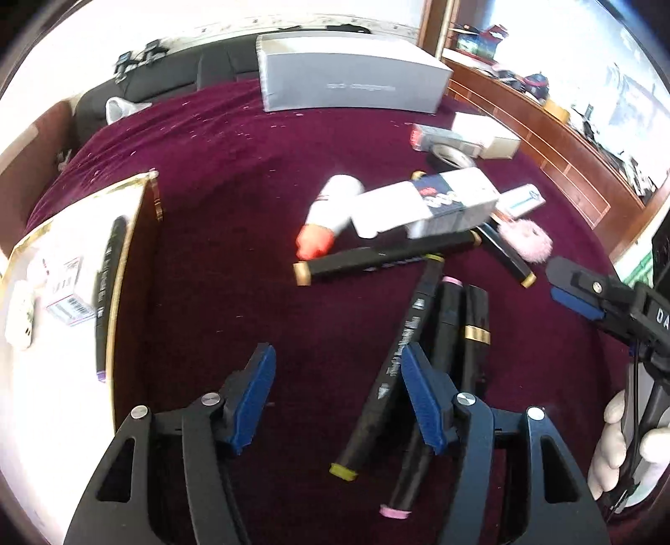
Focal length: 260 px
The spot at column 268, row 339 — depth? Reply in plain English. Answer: 13.7 cm from the camera.
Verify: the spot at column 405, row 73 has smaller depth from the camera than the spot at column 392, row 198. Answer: no
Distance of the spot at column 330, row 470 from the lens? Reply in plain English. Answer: 10.2 cm.
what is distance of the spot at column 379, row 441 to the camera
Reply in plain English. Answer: About 11.2 cm from the camera.
